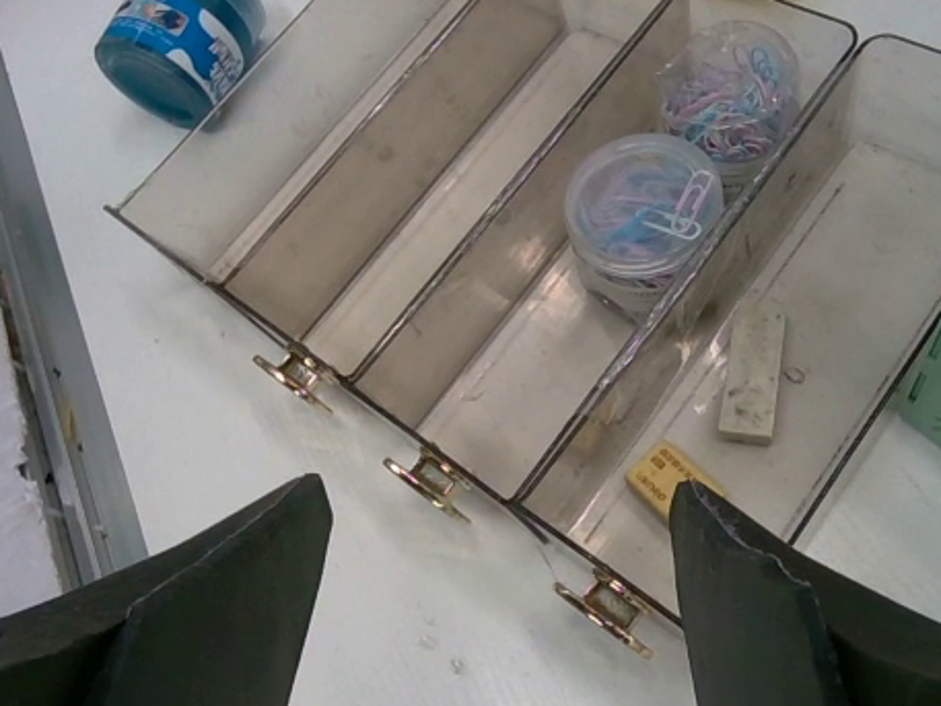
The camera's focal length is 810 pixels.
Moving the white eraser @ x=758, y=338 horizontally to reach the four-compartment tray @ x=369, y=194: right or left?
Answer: left
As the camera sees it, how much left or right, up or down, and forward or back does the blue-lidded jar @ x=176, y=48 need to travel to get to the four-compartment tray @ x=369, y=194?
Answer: 0.108 meters right, 0.087 meters down, 0.042 meters back
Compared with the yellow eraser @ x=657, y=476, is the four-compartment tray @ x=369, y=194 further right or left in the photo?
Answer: left
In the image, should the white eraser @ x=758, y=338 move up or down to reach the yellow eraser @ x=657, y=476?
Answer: down
